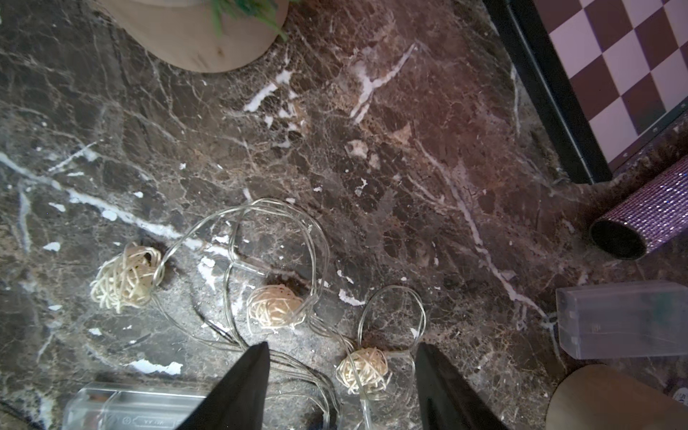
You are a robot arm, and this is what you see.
Estimate the distance from the fingertips to the checkerboard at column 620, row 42. [centimeters] Just the number. Answer: 27.1
On which side, left or right, of the fingers is the purple glittery cylinder? Answer: right
After a 5 cm push forward along its pointing axis, is the end effector still shy of the purple glittery cylinder? Answer: yes
